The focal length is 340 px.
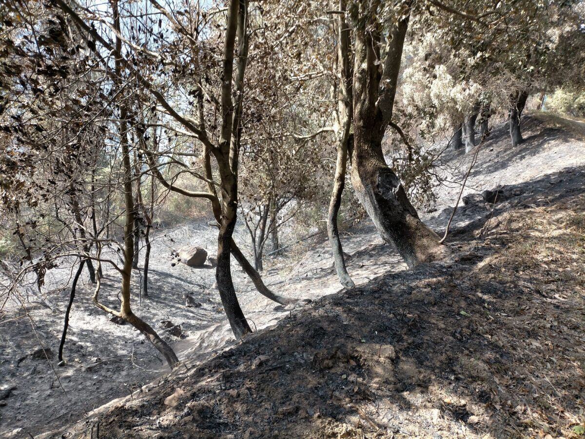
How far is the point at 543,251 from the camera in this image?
4.35 m

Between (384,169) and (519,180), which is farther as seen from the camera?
(519,180)

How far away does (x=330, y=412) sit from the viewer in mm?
2383

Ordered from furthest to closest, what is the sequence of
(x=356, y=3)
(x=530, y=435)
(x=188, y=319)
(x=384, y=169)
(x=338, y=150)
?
(x=188, y=319), (x=338, y=150), (x=384, y=169), (x=356, y=3), (x=530, y=435)

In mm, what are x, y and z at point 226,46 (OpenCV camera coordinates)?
(-812, -2130, 4145)

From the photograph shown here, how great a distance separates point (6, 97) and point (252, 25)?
3984 millimetres

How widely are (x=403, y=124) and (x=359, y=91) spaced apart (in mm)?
2459

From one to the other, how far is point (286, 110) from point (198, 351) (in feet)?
19.3

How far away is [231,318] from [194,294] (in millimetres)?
6895

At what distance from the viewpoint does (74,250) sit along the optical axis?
454 centimetres

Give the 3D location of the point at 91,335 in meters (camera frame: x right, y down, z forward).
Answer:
(-5.05, 2.93, 8.49)

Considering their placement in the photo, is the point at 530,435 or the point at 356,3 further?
the point at 356,3

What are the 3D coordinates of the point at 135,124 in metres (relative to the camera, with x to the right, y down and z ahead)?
(-1.53, -0.92, 3.28)

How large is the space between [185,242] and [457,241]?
13215mm

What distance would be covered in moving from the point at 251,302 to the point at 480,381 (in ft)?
24.0

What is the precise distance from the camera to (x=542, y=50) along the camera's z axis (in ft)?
17.0

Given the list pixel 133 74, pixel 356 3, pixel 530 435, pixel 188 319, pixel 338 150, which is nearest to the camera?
pixel 530 435

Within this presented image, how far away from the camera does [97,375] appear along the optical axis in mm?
7168

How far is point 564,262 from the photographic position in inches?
162

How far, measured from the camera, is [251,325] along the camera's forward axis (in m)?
7.19

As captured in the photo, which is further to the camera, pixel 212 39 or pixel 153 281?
pixel 153 281

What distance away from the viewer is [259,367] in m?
2.96

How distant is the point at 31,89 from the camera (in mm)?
2613
